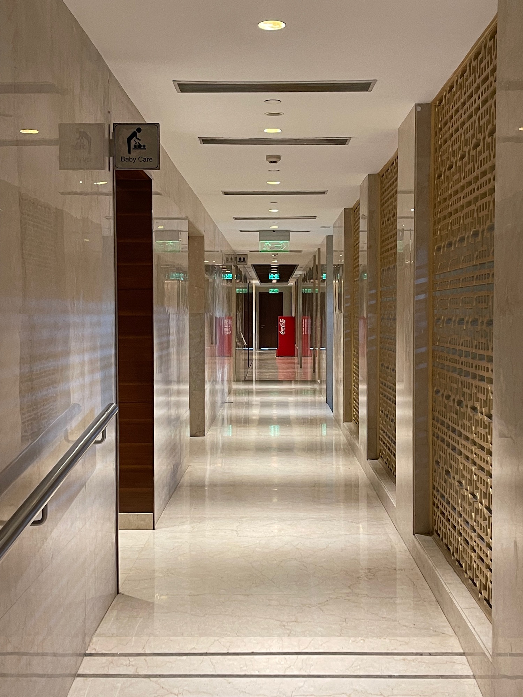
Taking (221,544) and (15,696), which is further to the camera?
(221,544)

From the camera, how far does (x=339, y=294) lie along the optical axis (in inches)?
486

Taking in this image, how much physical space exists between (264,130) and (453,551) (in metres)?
3.66

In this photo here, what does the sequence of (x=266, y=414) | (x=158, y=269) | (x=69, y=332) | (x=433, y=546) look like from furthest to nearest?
1. (x=266, y=414)
2. (x=158, y=269)
3. (x=433, y=546)
4. (x=69, y=332)

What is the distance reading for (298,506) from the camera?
276 inches

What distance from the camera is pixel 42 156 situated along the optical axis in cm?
322

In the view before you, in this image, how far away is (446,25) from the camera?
3963 mm

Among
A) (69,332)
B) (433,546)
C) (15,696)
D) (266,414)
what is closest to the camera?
(15,696)

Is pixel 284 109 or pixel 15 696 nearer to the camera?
pixel 15 696

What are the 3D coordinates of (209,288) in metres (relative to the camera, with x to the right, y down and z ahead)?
(-0.81, -0.94, 11.77)

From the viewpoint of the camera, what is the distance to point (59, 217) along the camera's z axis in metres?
3.50

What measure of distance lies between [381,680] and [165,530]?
2.98 m

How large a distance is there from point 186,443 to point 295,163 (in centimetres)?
335

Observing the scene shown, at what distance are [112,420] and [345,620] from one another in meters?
1.84

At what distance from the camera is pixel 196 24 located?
3.97 m

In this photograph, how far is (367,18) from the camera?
12.8 ft

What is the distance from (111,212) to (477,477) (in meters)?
2.69

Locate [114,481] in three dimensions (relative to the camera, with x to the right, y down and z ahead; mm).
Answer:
(-932, 839, 4766)

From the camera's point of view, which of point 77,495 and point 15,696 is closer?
point 15,696

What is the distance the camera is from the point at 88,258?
13.3 feet

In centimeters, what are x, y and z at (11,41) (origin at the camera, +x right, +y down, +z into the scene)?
(-93, -114, 280)

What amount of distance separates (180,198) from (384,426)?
328 centimetres

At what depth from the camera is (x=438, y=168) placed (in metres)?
5.23
